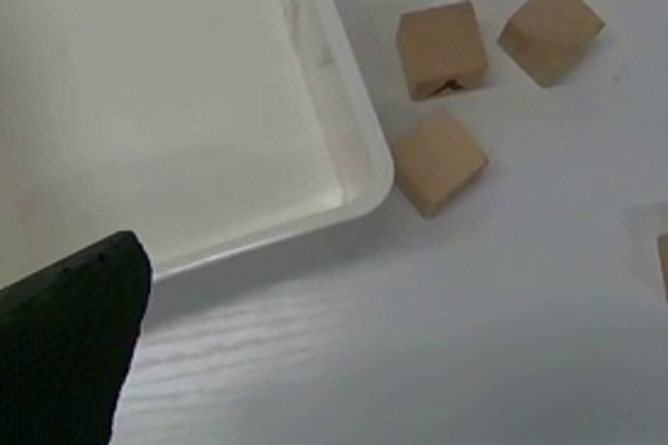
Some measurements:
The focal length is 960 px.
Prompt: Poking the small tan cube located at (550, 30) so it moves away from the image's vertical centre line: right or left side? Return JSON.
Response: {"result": "left"}

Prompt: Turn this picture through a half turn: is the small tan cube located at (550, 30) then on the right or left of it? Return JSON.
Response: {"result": "left"}

